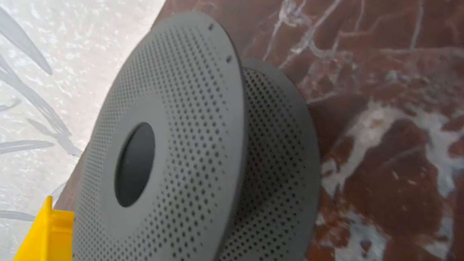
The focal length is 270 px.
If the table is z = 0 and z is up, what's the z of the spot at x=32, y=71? ~10.8 cm
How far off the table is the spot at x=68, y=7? ~9.6 cm
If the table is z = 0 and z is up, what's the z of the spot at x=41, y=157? ~4.6 cm
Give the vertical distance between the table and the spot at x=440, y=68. ~0.0 cm
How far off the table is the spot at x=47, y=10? ~11.7 cm
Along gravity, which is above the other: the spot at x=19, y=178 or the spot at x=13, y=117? the spot at x=13, y=117
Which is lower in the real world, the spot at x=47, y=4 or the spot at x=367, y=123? the spot at x=367, y=123
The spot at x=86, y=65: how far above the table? ~4.3 cm
